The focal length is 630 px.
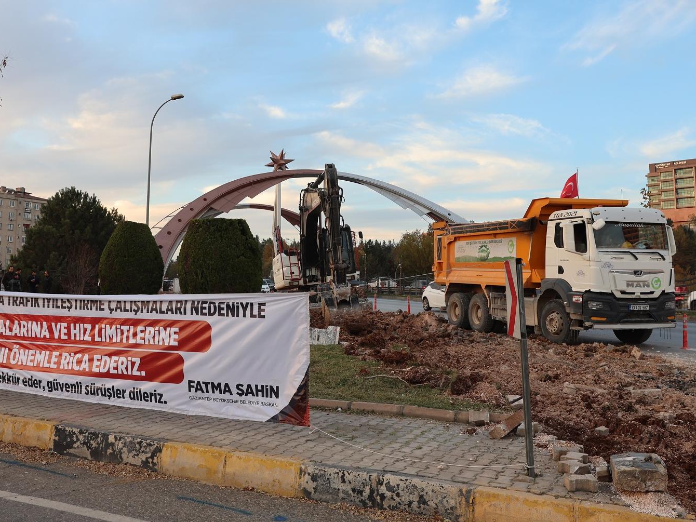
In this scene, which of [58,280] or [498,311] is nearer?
[498,311]

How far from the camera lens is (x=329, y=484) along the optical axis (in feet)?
15.2

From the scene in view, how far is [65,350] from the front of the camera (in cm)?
688

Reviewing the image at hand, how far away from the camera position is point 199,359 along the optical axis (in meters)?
6.09

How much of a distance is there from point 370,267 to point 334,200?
5801 centimetres

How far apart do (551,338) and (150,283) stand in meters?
12.3

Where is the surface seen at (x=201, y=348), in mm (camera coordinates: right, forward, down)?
(-1445, 6098, 863)

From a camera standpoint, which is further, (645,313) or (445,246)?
(445,246)

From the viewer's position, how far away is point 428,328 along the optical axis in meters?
16.5

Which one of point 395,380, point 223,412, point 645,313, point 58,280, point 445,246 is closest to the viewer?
point 223,412

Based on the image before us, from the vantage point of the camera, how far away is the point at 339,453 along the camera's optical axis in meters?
5.25

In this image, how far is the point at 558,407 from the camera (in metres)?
7.17

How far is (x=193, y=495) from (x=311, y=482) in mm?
886

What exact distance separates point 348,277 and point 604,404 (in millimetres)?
15169

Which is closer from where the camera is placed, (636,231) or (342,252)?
(636,231)

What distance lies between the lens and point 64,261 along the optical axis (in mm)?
39717

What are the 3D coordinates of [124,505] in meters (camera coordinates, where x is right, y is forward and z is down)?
(-1.56, 4.31, 1.71)

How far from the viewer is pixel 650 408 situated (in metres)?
7.21

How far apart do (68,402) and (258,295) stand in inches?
117

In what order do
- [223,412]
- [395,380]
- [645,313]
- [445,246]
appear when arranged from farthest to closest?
[445,246] > [645,313] > [395,380] > [223,412]

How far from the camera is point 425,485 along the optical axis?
4377 millimetres

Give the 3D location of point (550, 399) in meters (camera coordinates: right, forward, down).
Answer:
(2.38, 7.59, 1.63)

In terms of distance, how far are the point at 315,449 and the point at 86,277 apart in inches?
1183
